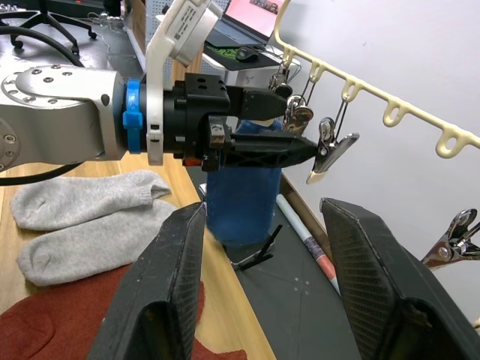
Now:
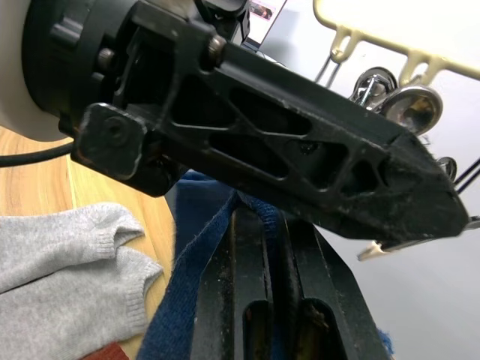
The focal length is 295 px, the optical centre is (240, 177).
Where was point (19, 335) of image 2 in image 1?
[96, 246]
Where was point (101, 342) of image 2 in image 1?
hidden
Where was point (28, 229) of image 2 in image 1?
[92, 186]
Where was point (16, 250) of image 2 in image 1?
[87, 199]
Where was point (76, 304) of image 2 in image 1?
[129, 232]
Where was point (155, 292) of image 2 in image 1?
hidden
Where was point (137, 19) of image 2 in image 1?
moved
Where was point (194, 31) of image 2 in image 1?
moved
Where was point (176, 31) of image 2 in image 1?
moved
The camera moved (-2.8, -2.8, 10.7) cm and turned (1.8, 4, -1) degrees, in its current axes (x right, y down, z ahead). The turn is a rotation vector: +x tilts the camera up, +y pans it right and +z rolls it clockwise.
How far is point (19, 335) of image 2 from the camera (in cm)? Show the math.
Match in image 1: (96, 246)
Lens distortion: small
With the camera's turn undone = (96, 246) rotated by (-1.8, -4, 1) degrees = (67, 256)
Parallax in y = 256 − 335 = -79 px
Pixels from centre = 256 − 177 = 79 px
Depth = (focal length × move down − pixels from centre × move ahead) / parallax = (295 × (-2.8) − 79 × 10.7) / (-79) = (-826 − 845.3) / (-79) = -1671.3 / (-79) = 21.2 cm
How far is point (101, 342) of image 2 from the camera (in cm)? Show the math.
Match in image 1: hidden, so can't triangulate
Depth ≈ 22.0 cm
